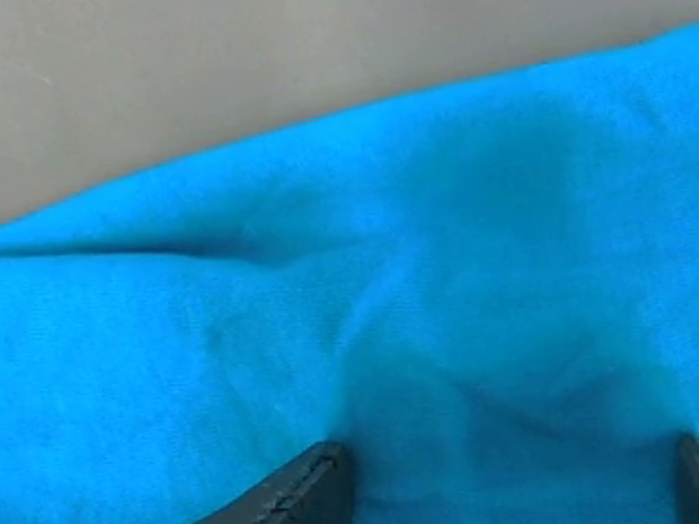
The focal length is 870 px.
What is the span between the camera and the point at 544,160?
0.449 feet

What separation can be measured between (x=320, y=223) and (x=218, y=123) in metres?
0.028

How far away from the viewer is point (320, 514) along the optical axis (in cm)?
12.5

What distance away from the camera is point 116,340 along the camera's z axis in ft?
0.500

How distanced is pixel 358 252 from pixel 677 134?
5.4 centimetres

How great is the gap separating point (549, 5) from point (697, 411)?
0.241ft

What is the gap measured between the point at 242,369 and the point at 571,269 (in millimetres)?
57

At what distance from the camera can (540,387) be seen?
0.141m

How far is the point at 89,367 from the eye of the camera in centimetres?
15.4

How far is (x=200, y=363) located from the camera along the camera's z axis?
15.0cm

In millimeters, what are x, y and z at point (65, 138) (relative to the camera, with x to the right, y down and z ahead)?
(-49, -21, 166)

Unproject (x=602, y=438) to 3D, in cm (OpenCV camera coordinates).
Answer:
(4.3, 3.0, 14.0)

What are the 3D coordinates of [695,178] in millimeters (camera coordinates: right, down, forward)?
(55, -13, 132)

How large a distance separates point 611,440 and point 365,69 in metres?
0.076

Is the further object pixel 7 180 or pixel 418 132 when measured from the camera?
pixel 7 180

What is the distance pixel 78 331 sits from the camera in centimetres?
15.5

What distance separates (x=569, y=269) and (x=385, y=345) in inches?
1.28

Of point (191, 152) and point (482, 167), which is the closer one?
point (482, 167)

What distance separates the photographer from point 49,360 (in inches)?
6.16

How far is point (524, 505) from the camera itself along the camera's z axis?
14.5cm

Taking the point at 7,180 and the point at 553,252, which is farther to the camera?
the point at 7,180
